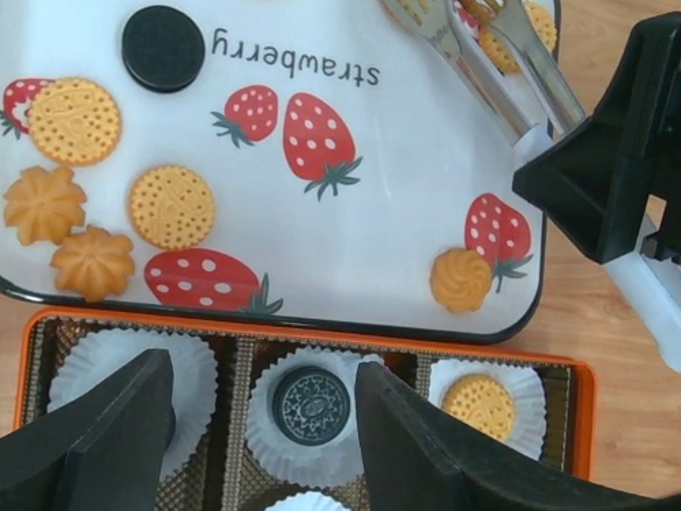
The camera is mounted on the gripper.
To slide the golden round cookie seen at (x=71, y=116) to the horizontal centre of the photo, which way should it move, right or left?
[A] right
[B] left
A
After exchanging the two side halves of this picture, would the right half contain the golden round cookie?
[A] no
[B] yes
B
